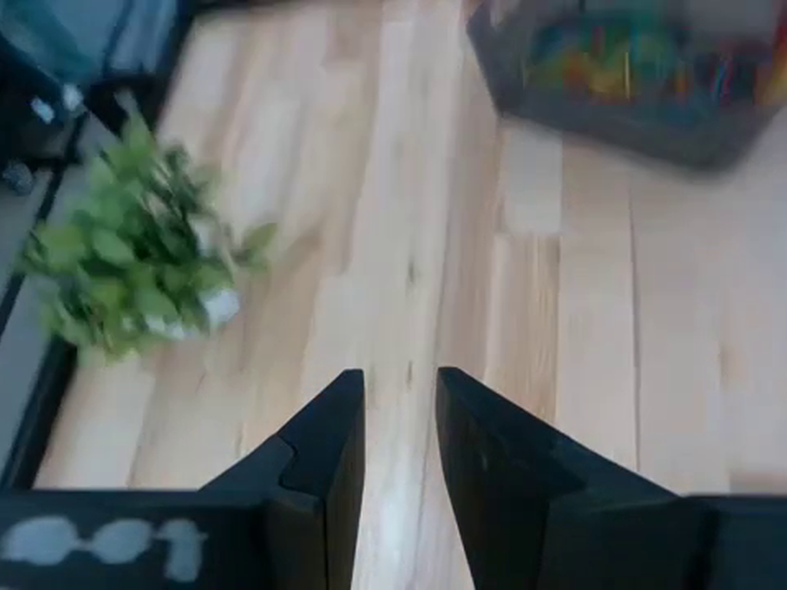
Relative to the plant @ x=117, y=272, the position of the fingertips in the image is lower.
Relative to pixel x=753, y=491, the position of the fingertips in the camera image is higher.
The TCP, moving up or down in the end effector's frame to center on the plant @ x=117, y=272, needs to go 36 mm down.
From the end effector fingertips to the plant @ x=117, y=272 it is 254 mm.
